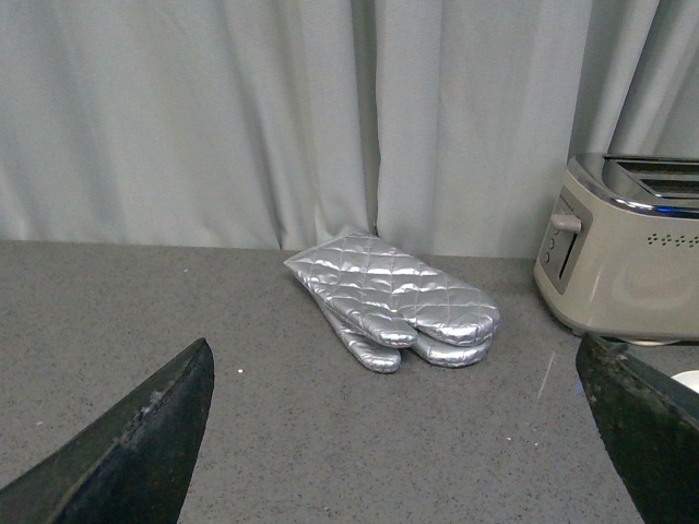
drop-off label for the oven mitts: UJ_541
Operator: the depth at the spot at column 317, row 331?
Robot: It's roughly 533 mm from the lens.
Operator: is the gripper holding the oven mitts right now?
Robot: no, the mitts are just lying on the surface.
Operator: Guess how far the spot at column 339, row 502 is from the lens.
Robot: That's 353 mm.
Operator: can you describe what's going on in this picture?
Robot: a pair of quilted silver oven mitts is lying on a grey speckled surface in front of pale curtains. a cream toaster with a shiny metal top sits off to the right, partly cut off by the edge. two dark gripper fingers poke in from the lower corners.
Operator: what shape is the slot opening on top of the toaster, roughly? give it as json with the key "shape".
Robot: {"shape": "rectangular"}
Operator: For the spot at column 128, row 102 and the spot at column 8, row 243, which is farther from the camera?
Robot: Farther: the spot at column 8, row 243
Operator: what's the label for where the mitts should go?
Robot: the mitts should go to UJ_541.
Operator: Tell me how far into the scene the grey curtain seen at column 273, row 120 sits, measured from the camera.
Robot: Around 585 mm.
